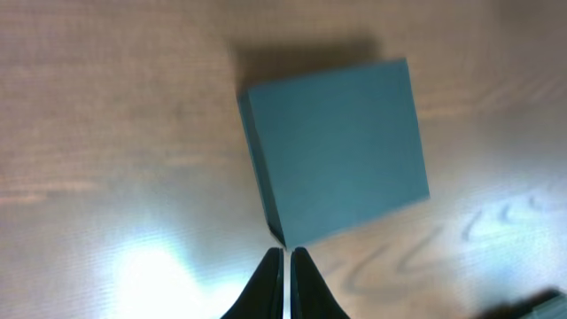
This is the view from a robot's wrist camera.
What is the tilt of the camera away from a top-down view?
17°
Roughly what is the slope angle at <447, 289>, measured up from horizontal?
0°
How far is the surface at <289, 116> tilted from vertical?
89°
